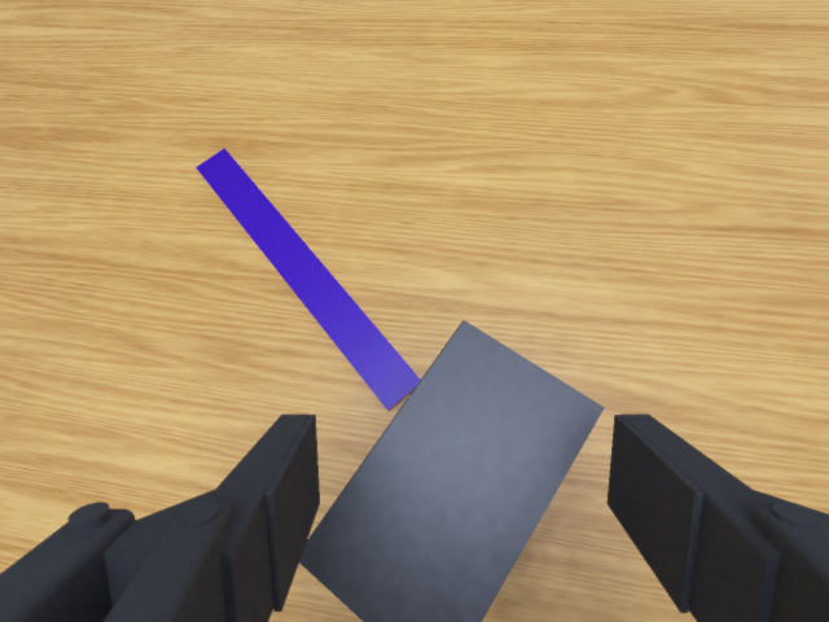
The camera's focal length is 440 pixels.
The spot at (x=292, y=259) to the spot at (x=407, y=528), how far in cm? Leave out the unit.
15.4

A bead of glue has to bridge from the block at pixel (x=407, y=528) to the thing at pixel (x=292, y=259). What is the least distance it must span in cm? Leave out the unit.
1.2

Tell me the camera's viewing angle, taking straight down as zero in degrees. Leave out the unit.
21

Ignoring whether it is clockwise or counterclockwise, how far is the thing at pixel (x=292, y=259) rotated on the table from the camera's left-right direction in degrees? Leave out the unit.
51

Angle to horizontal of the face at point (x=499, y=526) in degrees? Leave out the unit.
0

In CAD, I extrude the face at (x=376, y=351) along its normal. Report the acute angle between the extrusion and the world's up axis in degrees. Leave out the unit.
0

